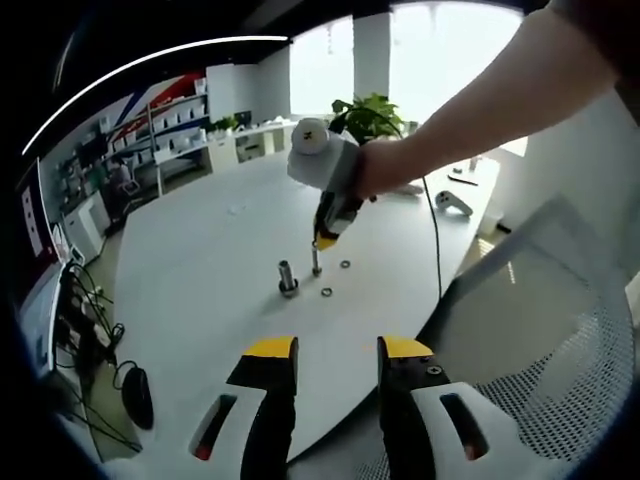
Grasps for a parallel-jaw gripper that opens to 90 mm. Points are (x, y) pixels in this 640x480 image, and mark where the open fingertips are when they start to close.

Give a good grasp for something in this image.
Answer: [[273, 273], [300, 285]]

